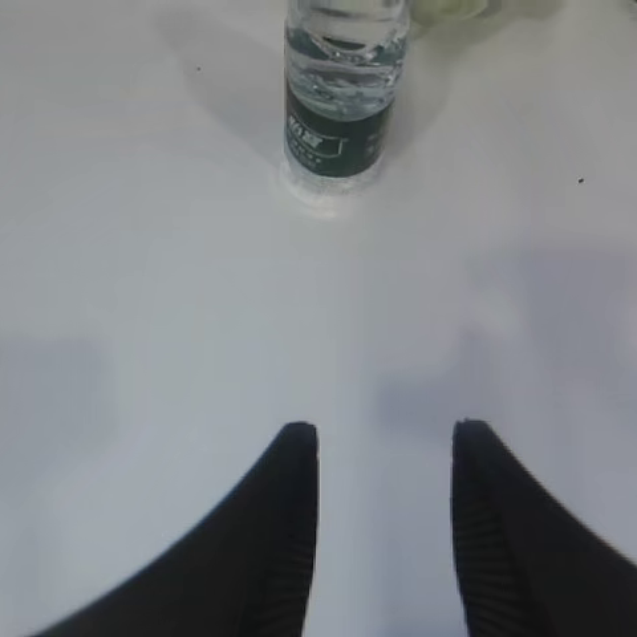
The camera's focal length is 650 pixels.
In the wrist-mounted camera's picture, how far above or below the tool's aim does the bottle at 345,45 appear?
Up 0.072 m.
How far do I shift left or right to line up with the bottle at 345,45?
Left 0.016 m.
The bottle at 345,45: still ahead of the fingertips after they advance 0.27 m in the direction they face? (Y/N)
N.
